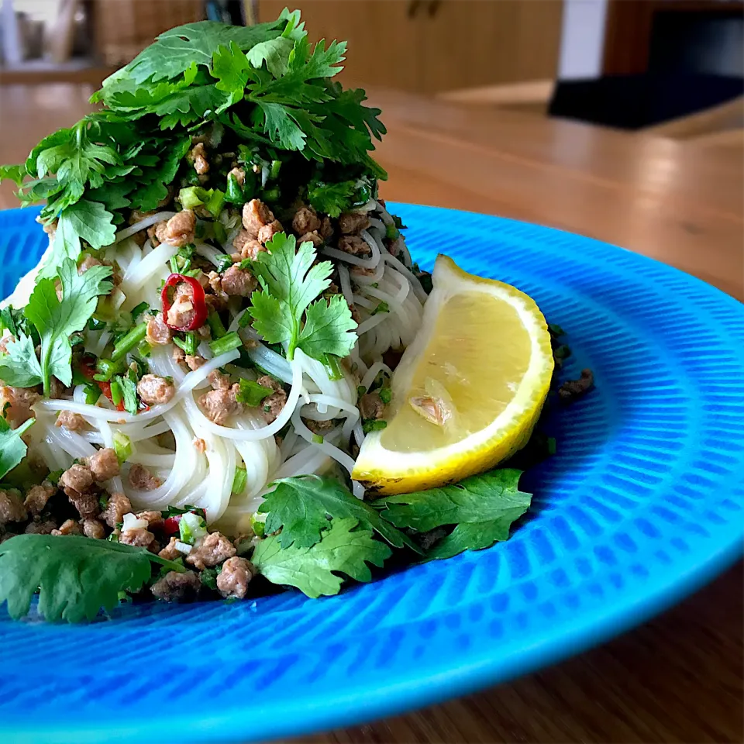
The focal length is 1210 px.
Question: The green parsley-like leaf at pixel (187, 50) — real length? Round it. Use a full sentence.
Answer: The object referred to as the green parsley-like leaf at pixel (187, 50) is roughly 5 cm long.

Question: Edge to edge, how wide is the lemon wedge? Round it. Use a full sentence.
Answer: The lemon wedge measures 4 cm across.

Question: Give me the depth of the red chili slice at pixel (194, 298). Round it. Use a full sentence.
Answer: The depth at the red chili slice at pixel (194, 298) is 32 cm.

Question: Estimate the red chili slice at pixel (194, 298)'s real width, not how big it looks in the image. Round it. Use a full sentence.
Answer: The red chili slice at pixel (194, 298) is roughly 1 cm across.

